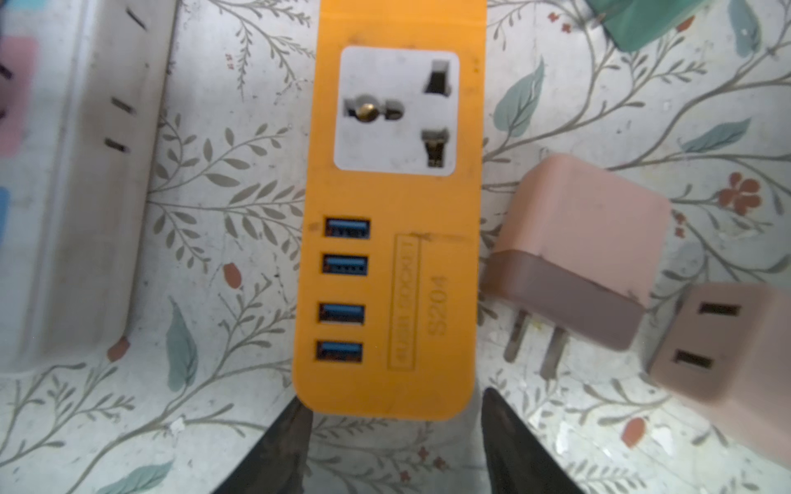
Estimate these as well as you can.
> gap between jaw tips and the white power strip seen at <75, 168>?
12.0 centimetres
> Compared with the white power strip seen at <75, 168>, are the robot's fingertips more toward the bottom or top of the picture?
bottom
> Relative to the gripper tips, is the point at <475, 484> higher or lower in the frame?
lower
